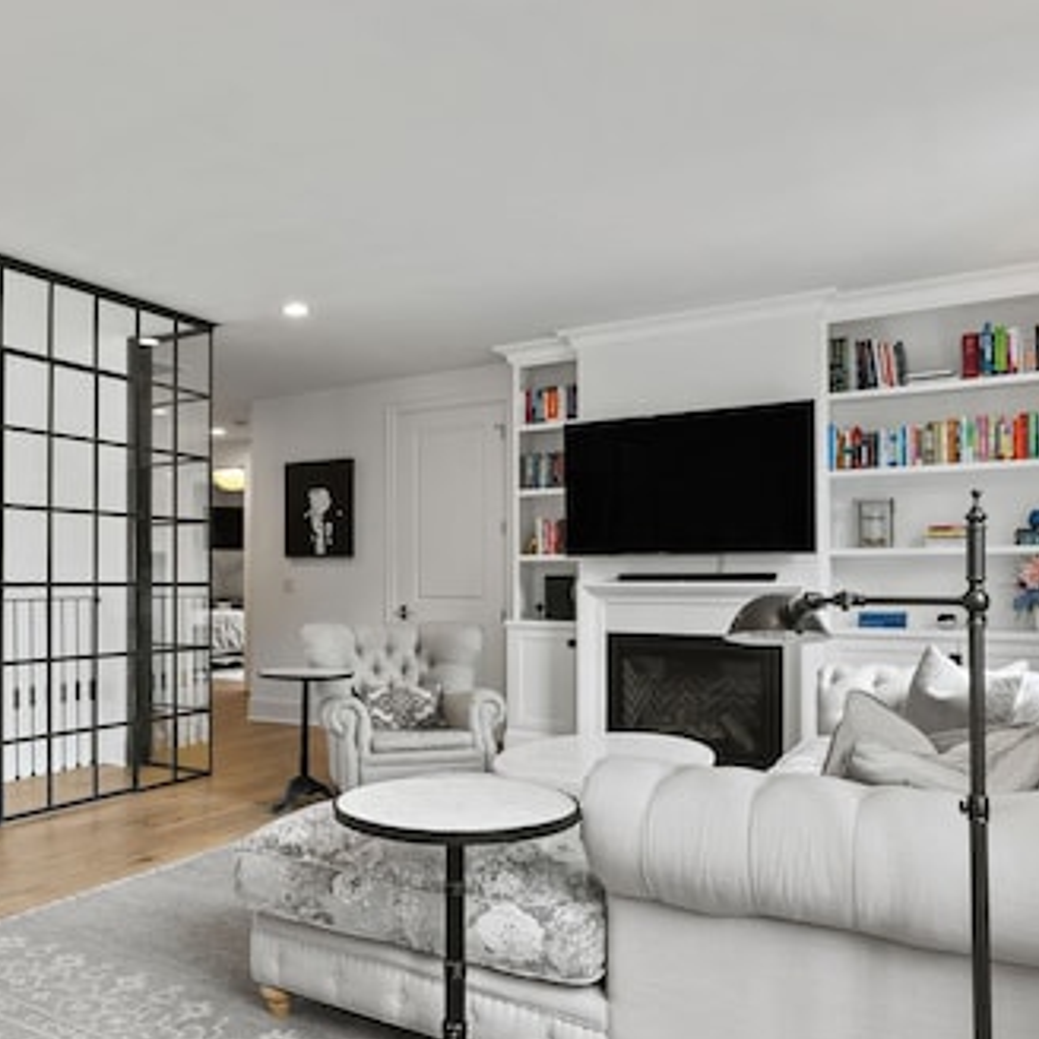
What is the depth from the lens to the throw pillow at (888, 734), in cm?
210.5
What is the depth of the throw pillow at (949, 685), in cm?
293.8
